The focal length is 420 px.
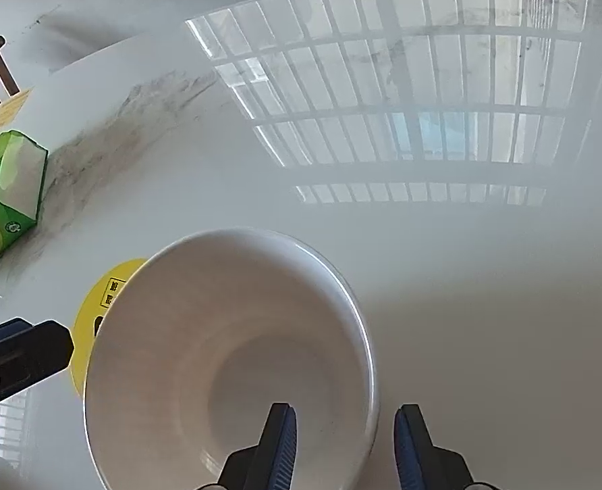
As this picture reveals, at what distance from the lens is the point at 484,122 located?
0.684ft

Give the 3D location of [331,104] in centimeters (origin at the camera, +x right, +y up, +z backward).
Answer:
(1.7, 8.9, -25.2)

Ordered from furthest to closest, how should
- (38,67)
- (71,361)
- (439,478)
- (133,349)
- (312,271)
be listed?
(38,67), (71,361), (133,349), (312,271), (439,478)

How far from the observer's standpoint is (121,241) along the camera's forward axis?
0.264 m

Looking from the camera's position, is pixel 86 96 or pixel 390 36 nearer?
pixel 390 36

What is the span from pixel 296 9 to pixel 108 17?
0.994m

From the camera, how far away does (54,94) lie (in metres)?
0.452

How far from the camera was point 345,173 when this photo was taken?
0.731 ft

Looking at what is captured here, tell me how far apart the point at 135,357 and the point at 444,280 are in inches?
5.44

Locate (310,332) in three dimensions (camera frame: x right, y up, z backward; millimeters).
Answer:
(4, -36, -167)

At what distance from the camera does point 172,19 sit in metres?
1.000

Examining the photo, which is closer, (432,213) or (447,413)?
(447,413)

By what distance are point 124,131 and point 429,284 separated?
0.281 meters

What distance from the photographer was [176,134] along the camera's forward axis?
0.294 metres

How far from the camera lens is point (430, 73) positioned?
238 millimetres

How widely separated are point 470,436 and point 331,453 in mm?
57

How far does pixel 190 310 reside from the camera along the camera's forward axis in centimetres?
16.8

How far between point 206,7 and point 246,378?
1067 mm

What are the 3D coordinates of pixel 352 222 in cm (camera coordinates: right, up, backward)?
(2.6, 1.1, -20.7)

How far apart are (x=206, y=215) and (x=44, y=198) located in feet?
0.687

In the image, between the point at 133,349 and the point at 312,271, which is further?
the point at 133,349

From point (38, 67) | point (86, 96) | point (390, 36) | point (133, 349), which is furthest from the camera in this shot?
point (38, 67)

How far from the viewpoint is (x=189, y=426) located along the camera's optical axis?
16.9cm
